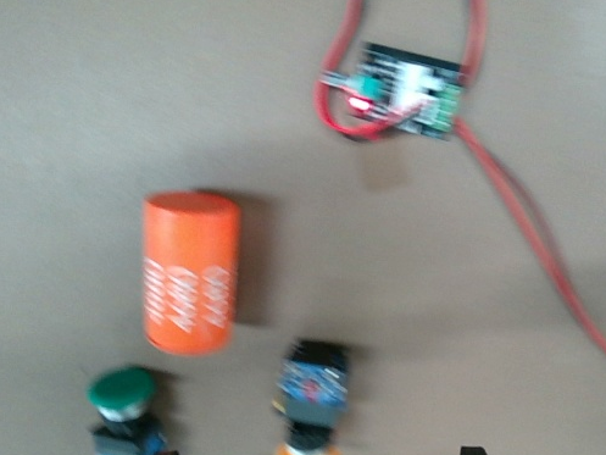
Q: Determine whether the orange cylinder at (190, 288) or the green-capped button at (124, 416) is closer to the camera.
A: The orange cylinder
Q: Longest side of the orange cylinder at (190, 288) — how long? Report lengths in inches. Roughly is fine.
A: 3 inches
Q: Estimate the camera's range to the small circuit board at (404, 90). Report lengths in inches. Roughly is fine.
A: 9 inches
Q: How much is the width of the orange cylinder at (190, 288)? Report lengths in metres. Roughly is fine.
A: 0.05 metres
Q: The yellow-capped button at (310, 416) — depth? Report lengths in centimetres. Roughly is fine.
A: 27 centimetres
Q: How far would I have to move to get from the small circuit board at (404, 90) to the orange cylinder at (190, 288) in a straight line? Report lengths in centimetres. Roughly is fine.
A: 15 centimetres
